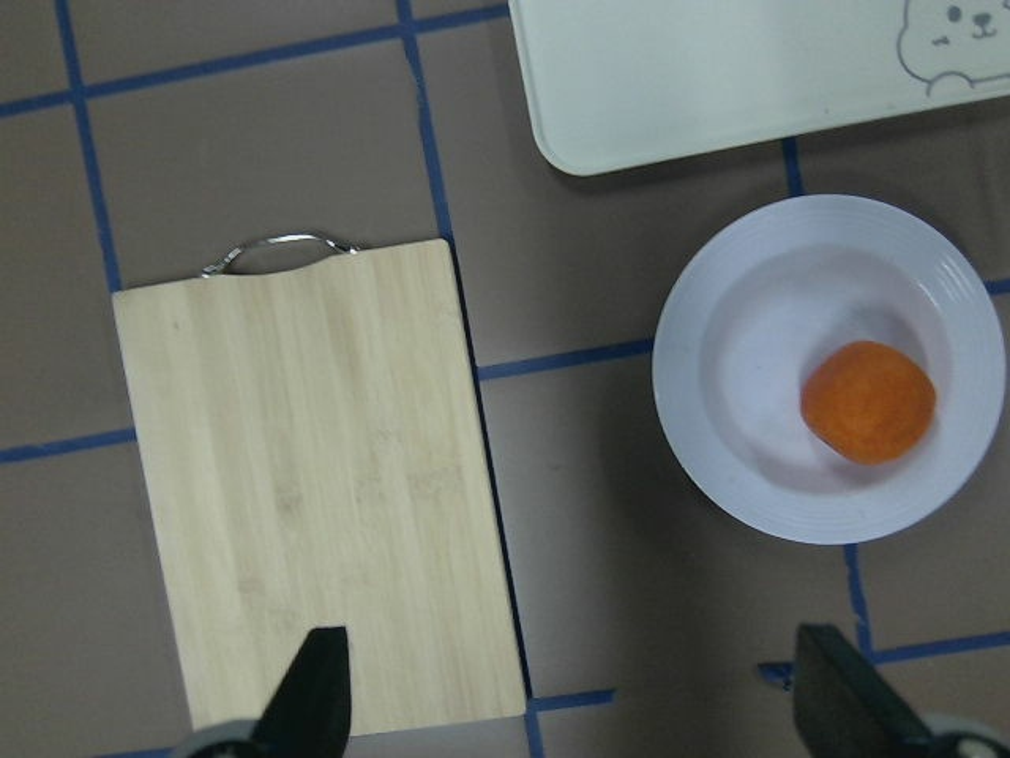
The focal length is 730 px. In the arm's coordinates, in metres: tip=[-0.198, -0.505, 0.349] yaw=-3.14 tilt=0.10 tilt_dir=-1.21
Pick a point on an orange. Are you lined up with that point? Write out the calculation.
Orange: at (868, 401)
Spot straight below the gripper: (549, 452)
Error right in the image ≈ 0.194 m
Error up in the image ≈ 0.036 m
Image right, in the arm's axes = (cos(yaw), sin(yaw)) = (cos(-3.14), sin(-3.14)) = (-1.000, -0.002)
Image up, in the arm's axes = (-sin(yaw), cos(yaw)) = (0.002, -1.000)
Move = error right * image right + error up * image up = 0.194 * (-1.000, -0.002) + 0.036 * (0.002, -1.000) = (-0.194, -0.036) m
Target = tip + move = (-0.198, -0.505) + (-0.194, -0.036) = (-0.392, -0.541) m
Distance to move = sqrt((-0.194)^2 + (-0.036)^2) = 0.197 m
Lined up (within 0.02 m)? 0.197 >= 0.02, so no
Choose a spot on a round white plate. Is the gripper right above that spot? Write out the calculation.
Round white plate: at (811, 275)
Spot straight below the gripper: (549, 452)
Error right in the image ≈ 0.176 m
Error up in the image ≈ 0.118 m
Image right, in the arm's axes = (cos(yaw), sin(yaw)) = (cos(-3.14), sin(-3.14)) = (-1.000, -0.002)
Image up, in the arm's axes = (-sin(yaw), cos(yaw)) = (0.002, -1.000)
Move = error right * image right + error up * image up = 0.176 * (-1.000, -0.002) + 0.118 * (0.002, -1.000) = (-0.176, -0.118) m
Target = tip + move = (-0.198, -0.505) + (-0.176, -0.118) = (-0.374, -0.623) m
Distance to move = sqrt((-0.176)^2 + (-0.118)^2) = 0.212 m
Lined up (within 0.02 m)? 0.212 >= 0.02, so no
